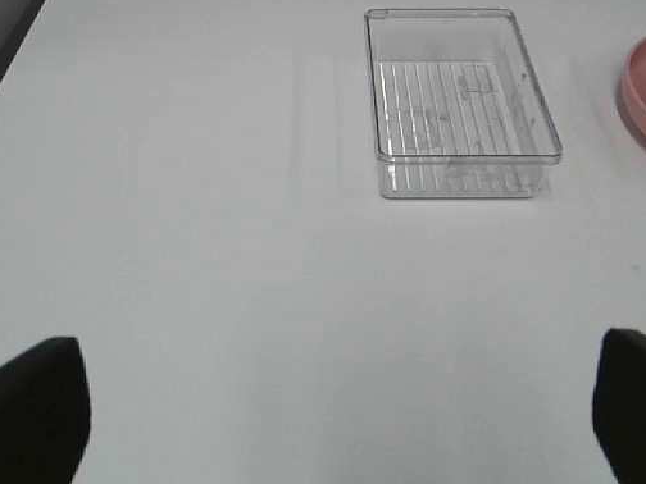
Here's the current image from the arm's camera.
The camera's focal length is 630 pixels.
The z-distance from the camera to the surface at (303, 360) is 395 millimeters.
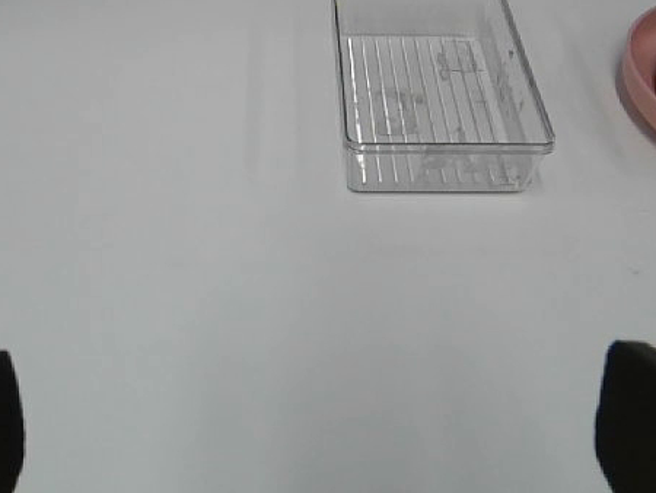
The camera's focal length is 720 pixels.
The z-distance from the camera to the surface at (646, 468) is 111 millimeters.
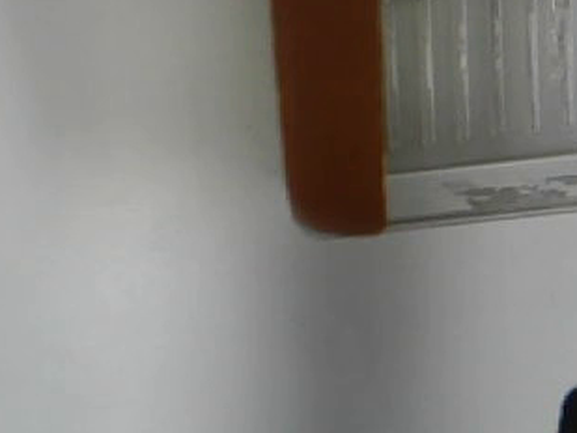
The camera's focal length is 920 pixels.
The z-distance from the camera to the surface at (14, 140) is 296 millimeters.
